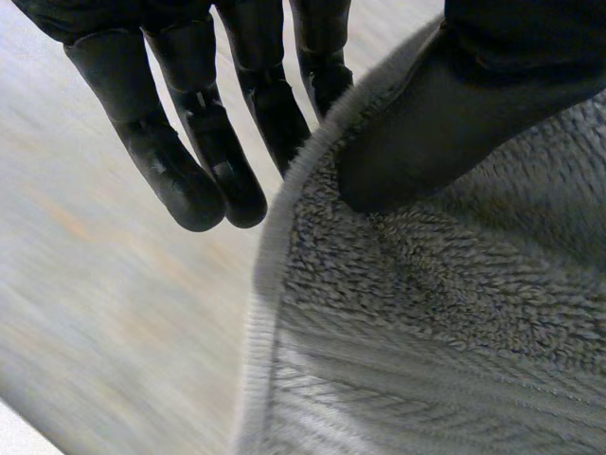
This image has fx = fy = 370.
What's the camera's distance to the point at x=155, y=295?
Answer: about 51.8 centimeters
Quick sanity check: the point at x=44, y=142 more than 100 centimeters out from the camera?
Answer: no
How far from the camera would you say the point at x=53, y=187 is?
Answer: about 52.4 centimeters
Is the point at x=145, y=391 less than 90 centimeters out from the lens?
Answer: yes
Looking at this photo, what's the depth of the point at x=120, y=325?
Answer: about 51.0 centimeters
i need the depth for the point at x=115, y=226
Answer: about 52.5 centimeters
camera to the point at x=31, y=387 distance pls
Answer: about 49.2 centimeters
